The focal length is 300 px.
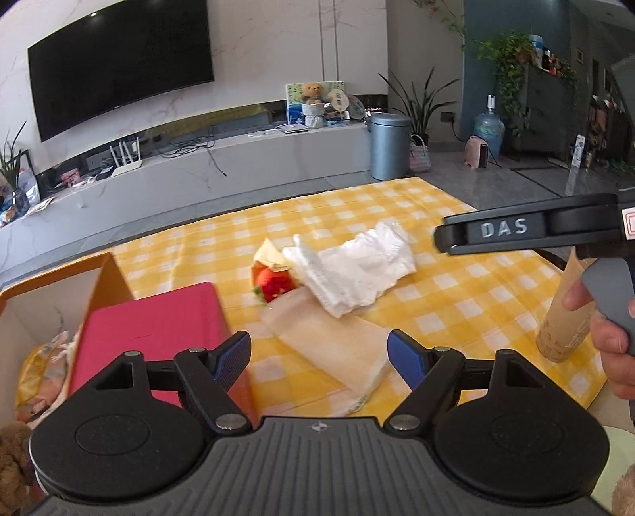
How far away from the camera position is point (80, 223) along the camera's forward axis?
1277mm

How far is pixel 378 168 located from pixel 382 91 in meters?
0.625

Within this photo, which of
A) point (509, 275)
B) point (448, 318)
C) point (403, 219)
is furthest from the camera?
point (403, 219)

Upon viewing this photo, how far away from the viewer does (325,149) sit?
61.89 inches

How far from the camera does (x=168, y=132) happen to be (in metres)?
1.427

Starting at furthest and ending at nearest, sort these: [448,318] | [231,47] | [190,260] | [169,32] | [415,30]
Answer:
[415,30] > [231,47] > [169,32] > [190,260] > [448,318]

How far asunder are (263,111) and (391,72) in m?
0.905

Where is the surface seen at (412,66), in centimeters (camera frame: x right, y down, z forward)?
(64.9, -139.0, 163.2)

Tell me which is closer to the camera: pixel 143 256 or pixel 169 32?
pixel 143 256

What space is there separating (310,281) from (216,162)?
53.09 inches

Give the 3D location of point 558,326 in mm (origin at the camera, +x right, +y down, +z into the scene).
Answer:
(242, 60, 222)

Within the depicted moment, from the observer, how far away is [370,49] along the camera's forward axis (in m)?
1.493

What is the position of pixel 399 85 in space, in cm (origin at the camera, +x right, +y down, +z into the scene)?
(54.7, -123.3, 169.5)

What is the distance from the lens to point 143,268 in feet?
1.318

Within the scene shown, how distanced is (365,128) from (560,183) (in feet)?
5.477

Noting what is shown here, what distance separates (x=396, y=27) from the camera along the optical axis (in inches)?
56.61

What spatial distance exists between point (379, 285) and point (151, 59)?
1620 millimetres

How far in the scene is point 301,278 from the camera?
314mm

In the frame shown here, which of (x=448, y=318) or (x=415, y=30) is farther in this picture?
(x=415, y=30)

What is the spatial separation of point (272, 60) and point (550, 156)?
272.3 centimetres

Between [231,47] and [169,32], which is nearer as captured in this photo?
[169,32]

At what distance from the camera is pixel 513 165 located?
6.294ft

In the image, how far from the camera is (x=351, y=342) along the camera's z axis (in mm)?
281
